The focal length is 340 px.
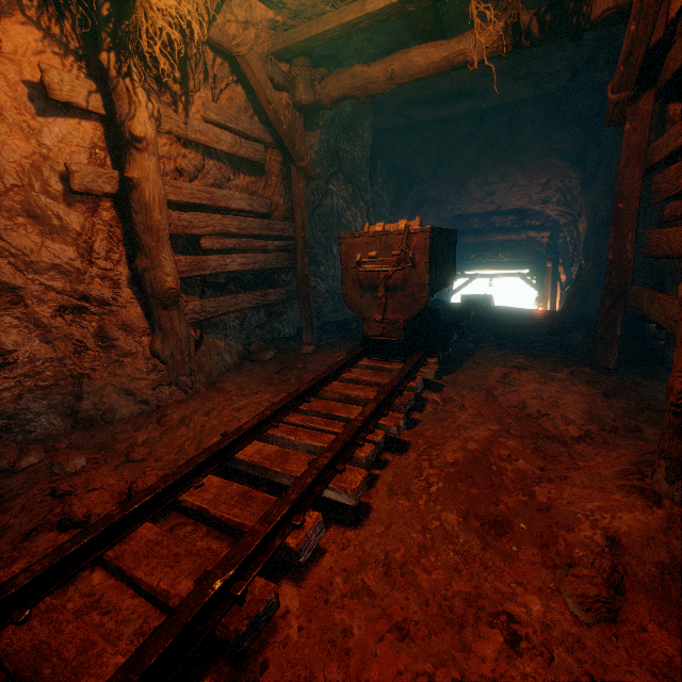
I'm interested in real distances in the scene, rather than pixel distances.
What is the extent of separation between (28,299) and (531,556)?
4159mm

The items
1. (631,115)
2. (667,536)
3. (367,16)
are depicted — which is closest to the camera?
(667,536)

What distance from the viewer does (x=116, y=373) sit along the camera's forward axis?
3.39 meters

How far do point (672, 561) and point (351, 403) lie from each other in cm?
217

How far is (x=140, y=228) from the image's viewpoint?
3215 millimetres

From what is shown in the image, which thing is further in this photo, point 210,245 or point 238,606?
point 210,245

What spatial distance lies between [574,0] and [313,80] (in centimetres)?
311

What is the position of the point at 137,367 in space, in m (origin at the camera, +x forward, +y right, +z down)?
(3.45, -2.05, 0.26)

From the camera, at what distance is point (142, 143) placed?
3047mm

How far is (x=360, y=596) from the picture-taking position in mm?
1498

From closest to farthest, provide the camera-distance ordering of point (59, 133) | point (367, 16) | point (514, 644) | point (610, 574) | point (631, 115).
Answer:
point (514, 644), point (610, 574), point (59, 133), point (631, 115), point (367, 16)

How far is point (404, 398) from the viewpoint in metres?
2.96

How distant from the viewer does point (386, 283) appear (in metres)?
3.66

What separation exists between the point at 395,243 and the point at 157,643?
10.9 feet

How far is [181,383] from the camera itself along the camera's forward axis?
3.64 metres

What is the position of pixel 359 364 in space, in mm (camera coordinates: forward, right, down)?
(3961, 217, 279)

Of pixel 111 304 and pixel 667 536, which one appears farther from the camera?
pixel 111 304

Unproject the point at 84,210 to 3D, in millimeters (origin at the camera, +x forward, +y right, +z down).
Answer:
(3107, -2335, -1190)

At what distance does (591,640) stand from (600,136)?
9.86 meters

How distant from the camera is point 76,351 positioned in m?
3.27

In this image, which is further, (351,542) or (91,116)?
(91,116)

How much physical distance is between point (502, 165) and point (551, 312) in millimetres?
4600

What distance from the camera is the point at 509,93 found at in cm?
680
